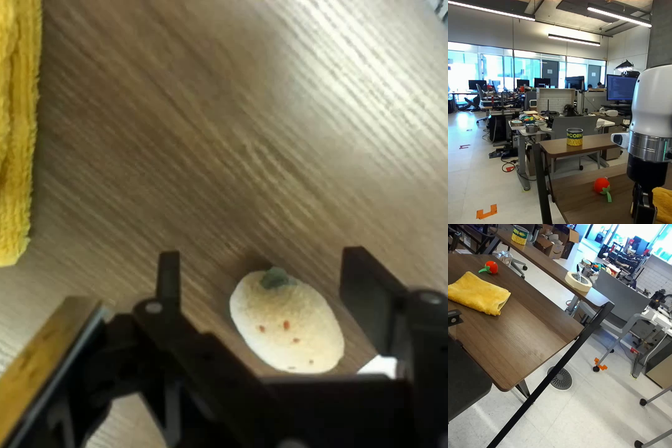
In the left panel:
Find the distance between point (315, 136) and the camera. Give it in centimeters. Roughly 20 cm from the viewpoint.
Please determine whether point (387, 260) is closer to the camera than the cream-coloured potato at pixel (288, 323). No.
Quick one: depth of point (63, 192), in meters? About 0.20 m from the camera.
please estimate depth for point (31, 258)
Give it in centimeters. 21 cm from the camera.
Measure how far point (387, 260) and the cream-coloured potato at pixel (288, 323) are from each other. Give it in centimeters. 7 cm
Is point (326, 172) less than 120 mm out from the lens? No.
